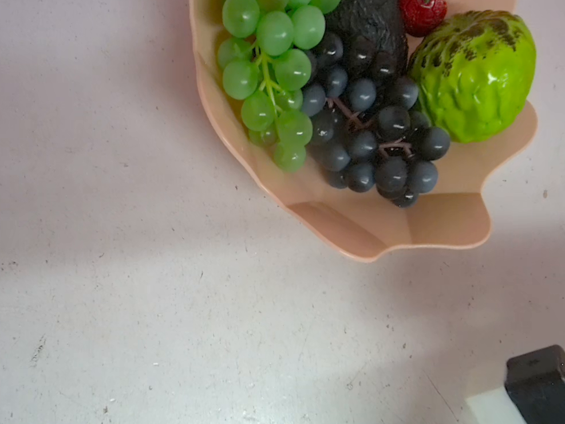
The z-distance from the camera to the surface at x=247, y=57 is 201 millimetres.
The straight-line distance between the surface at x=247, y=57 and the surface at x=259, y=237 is 106 millimetres.
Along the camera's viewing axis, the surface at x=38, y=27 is 214 millimetres out.
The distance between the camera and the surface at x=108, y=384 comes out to 200 millimetres.
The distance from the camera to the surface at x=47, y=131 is 207 millimetres.
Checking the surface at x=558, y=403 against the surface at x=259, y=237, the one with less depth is the surface at x=558, y=403.
